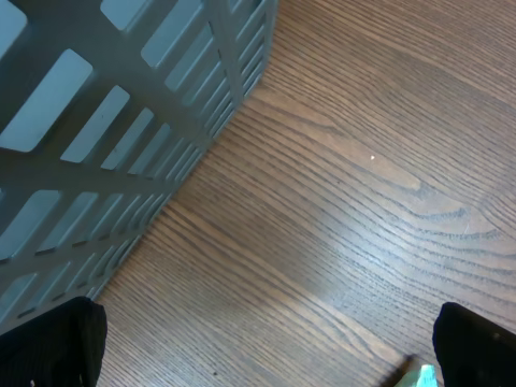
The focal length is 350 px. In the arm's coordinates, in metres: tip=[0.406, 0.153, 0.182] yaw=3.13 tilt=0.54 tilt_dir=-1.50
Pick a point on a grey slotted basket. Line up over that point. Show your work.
Grey slotted basket: pixel (100, 157)
Where the gripper would land: (275, 256)
Error right in the image ≈ -0.064 m
Error up in the image ≈ 0.049 m
Image right, in the arm's axes = (cos(yaw), sin(yaw)) = (cos(3.13), sin(3.13)) = (-1.000, 0.012)
Image up, in the arm's axes = (-sin(yaw), cos(yaw)) = (-0.012, -1.000)
Move = error right × image right + error up × image up = -0.064 × (-1.000, 0.012) + 0.049 × (-0.012, -1.000) = (0.063, -0.050) m
New position = tip + move = (0.406, 0.153) + (0.063, -0.050) = (0.469, 0.103) m
Distance to move = √(0.063² + (-0.050)²) = 0.080 m
Lined up already (within 0.02 m)? 0.080 ≥ 0.02, so no
